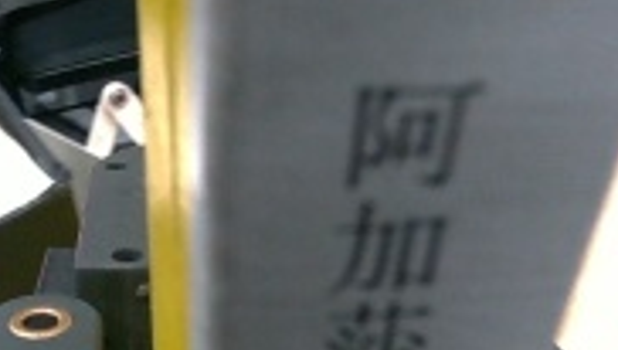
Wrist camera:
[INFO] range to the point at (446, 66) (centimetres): 4
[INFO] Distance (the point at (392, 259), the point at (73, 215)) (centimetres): 11
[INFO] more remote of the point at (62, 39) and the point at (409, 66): point at (62, 39)
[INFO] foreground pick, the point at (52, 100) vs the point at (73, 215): point at (73, 215)
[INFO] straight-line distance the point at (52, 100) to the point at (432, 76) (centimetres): 158
